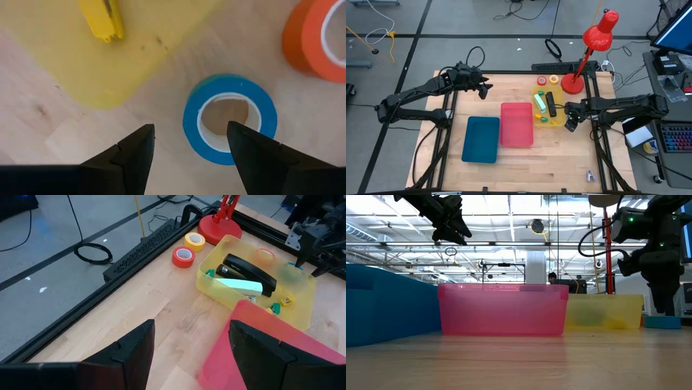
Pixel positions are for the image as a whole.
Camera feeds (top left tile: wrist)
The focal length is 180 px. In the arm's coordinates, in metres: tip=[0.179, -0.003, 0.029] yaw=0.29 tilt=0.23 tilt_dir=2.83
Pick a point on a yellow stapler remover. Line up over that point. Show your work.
Yellow stapler remover: at (103, 19)
Where the gripper would land: (192, 121)
Error right in the picture ≈ -0.061 m
Error up in the picture ≈ 0.067 m
Picture right, in the arm's axes = (cos(yaw), sin(yaw)) = (cos(0.29), sin(0.29)) = (0.958, 0.286)
Picture up, in the arm's axes = (-sin(yaw), cos(yaw)) = (-0.286, 0.958)
Move = error right × picture right + error up × picture up = -0.061 × (0.958, 0.286) + 0.067 × (-0.286, 0.958) = (-0.078, 0.047) m
Target = tip + move = (0.179, -0.003) + (-0.078, 0.047) = (0.101, 0.044) m
Distance to move = √((-0.078)² + 0.047²) = 0.091 m
Lined up before the move (within 0.02 m)? 0.091 ≥ 0.02, so no
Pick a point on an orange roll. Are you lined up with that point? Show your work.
Orange roll: at (316, 37)
Where the gripper would land: (192, 121)
Error right in the picture ≈ 0.067 m
Error up in the picture ≈ 0.054 m
Picture right, in the arm's axes = (cos(yaw), sin(yaw)) = (cos(0.29), sin(0.29)) = (0.958, 0.286)
Picture up, in the arm's axes = (-sin(yaw), cos(yaw)) = (-0.286, 0.958)
Move = error right × picture right + error up × picture up = 0.067 × (0.958, 0.286) + 0.054 × (-0.286, 0.958) = (0.049, 0.071) m
Target = tip + move = (0.179, -0.003) + (0.049, 0.071) = (0.228, 0.068) m
Distance to move = √(0.049² + 0.071²) = 0.086 m
Lined up (within 0.02 m)? 0.086 ≥ 0.02, so no
